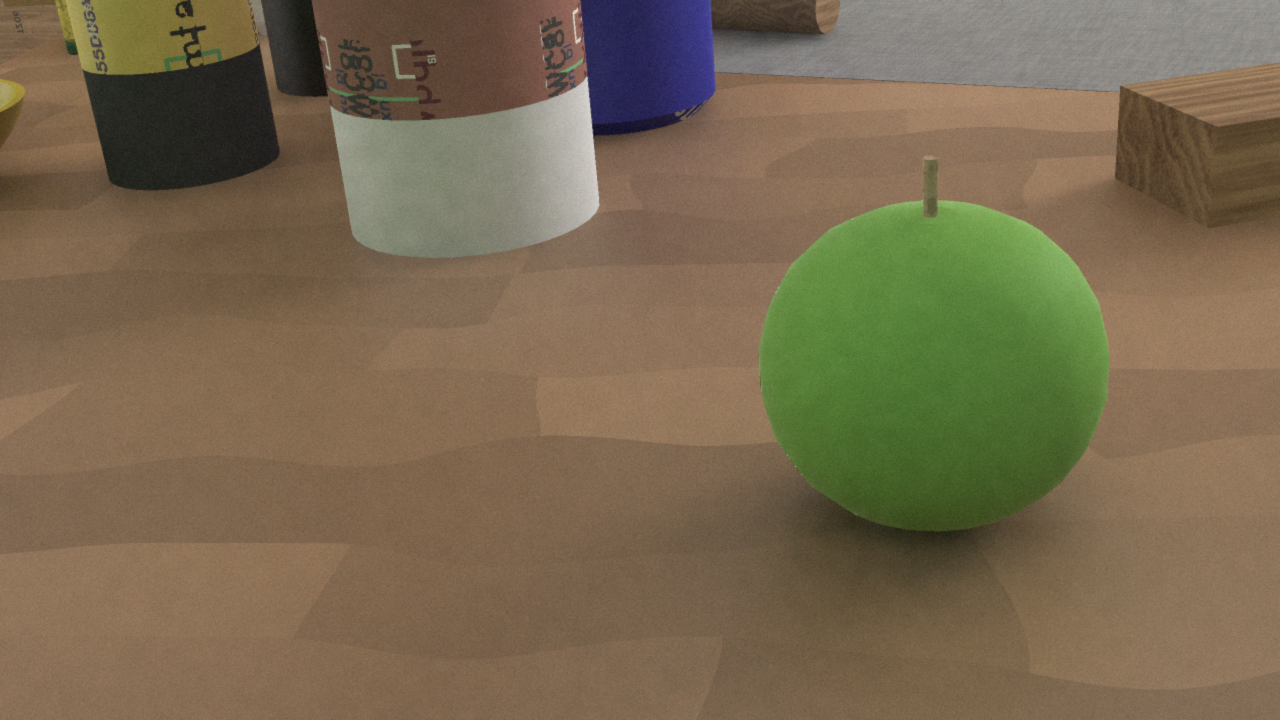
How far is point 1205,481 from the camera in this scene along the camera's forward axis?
270 mm

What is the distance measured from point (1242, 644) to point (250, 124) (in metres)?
0.381

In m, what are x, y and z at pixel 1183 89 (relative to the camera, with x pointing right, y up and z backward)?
(0.152, 0.076, -0.408)

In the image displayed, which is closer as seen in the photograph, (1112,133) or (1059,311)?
(1059,311)

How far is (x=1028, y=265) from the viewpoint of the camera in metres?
0.238

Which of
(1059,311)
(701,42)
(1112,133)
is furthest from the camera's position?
(701,42)

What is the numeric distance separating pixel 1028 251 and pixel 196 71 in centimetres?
33.1

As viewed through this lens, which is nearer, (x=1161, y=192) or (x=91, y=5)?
(x=1161, y=192)

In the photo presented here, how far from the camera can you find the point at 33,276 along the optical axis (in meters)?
0.427

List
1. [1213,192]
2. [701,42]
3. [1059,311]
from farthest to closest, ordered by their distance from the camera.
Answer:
[701,42] → [1213,192] → [1059,311]

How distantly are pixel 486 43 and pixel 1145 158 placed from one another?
0.612ft

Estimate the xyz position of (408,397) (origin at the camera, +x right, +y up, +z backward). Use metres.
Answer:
(-0.053, -0.009, -0.331)

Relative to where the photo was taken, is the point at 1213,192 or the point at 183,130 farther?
the point at 183,130

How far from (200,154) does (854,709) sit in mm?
351

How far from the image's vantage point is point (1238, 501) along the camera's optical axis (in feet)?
0.862

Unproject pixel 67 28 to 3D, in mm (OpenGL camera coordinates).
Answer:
(-281, 163, -716)

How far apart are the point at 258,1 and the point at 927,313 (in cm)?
56.8

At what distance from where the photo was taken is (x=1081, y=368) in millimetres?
237

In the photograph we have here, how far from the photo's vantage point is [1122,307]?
344 mm

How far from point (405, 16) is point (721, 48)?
25.9cm

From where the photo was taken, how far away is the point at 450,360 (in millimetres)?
348

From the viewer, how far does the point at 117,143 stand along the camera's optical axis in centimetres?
49.4

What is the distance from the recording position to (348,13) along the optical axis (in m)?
0.391
